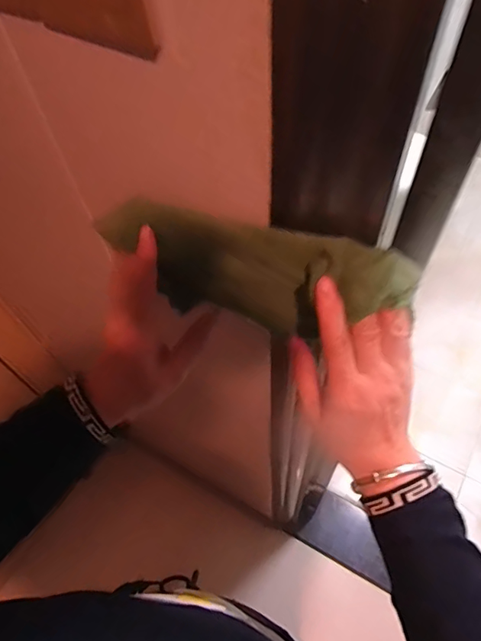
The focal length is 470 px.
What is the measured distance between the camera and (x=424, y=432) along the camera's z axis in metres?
1.258

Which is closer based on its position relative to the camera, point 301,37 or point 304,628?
point 301,37

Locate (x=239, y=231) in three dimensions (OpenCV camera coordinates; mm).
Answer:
(-1, -58, 309)

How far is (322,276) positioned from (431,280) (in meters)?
1.349

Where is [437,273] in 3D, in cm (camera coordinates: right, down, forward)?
(63.7, -15.2, 152.1)

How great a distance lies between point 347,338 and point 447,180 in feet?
0.382

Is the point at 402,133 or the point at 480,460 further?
the point at 480,460

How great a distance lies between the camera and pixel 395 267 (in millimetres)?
287

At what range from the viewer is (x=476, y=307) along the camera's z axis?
143.5 centimetres

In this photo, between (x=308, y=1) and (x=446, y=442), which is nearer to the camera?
(x=308, y=1)

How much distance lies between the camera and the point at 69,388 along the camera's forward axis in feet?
1.201

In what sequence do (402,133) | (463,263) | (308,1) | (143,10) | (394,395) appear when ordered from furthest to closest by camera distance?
(463,263)
(394,395)
(402,133)
(143,10)
(308,1)

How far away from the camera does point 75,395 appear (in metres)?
0.364

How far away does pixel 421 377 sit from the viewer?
4.230 ft

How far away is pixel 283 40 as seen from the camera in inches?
8.20

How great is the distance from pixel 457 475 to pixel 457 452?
0.205ft

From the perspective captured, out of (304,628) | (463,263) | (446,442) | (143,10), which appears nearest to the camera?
(143,10)

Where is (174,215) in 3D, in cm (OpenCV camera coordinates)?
(-4.3, -6.8, 30.9)

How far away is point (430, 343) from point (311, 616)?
77.2 centimetres

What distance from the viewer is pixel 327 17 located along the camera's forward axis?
0.197m

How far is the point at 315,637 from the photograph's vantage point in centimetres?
109.9

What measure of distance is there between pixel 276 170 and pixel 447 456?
1.160 metres

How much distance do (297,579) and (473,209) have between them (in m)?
1.289
